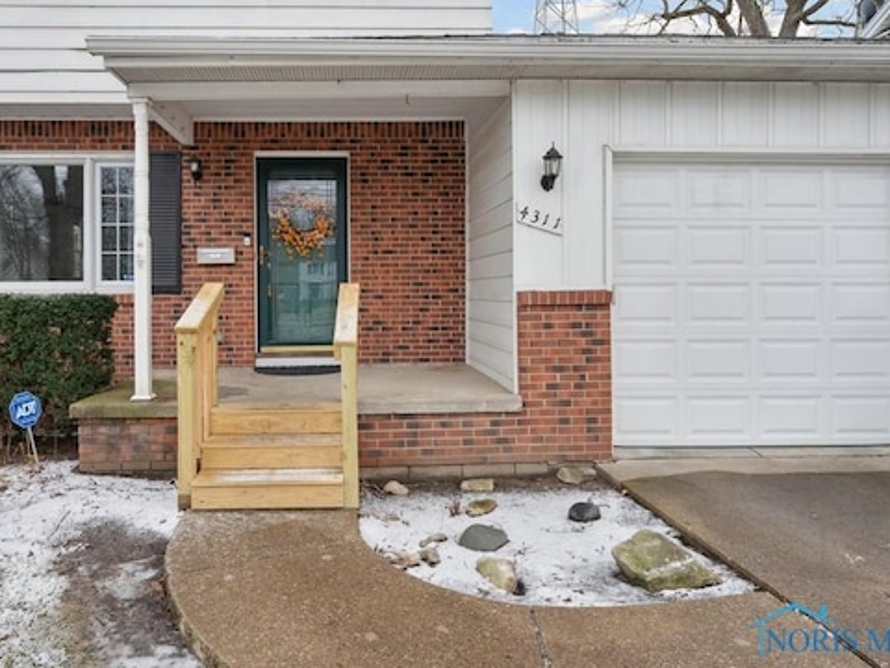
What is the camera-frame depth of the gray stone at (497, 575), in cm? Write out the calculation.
Edges: (476, 562), (519, 583)
Physical size parallel to the image plane ~ 21.8 cm
Apparent size = sqrt((519 - 476)**2 + (583 - 562)**2) = 48 px
Focal length ~ 630 px
Distance from the camera = focal length * physical size / apparent size = 630 * 21.8 / 48 = 286.1 cm
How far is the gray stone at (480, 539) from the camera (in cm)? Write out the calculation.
Edges: (460, 535), (508, 541)
Physical size parallel to the image plane ~ 25.5 cm
Apparent size = sqrt((508 - 460)**2 + (541 - 535)**2) = 48 px
Distance from the camera = focal length * physical size / apparent size = 630 * 25.5 / 48 = 334.7 cm
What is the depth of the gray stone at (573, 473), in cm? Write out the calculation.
Edges: (555, 475), (597, 474)
Physical size parallel to the image plane ~ 28.6 cm
Apparent size = sqrt((597 - 555)**2 + (475 - 474)**2) = 42 px
Distance from the camera = focal length * physical size / apparent size = 630 * 28.6 / 42 = 429.0 cm
